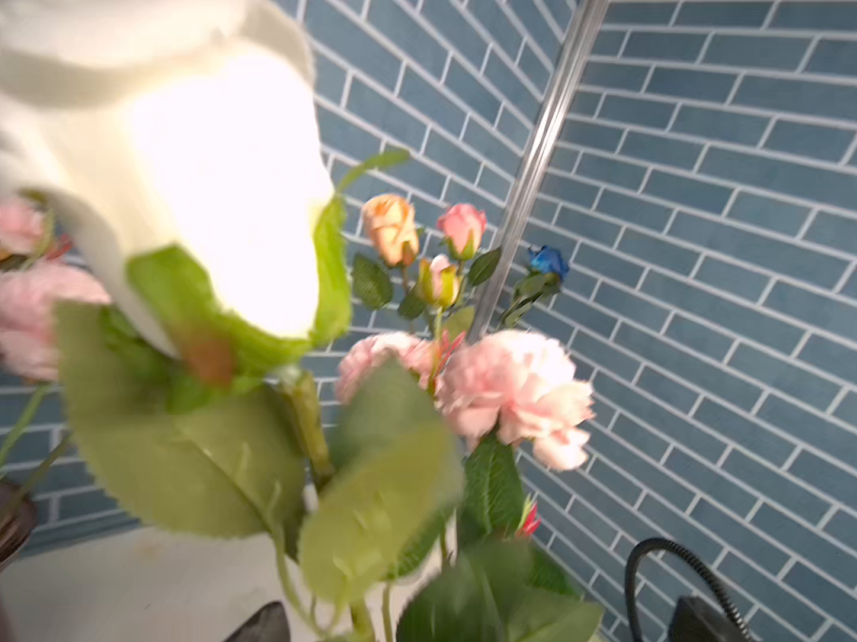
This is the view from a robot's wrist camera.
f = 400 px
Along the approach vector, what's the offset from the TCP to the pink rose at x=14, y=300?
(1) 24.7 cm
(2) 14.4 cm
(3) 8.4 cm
(2) 14.4 cm
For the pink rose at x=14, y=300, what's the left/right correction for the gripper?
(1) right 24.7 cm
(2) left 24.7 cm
(2) left 24.7 cm
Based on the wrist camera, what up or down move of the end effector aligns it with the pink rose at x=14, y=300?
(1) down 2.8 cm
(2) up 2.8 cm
(2) up 2.8 cm
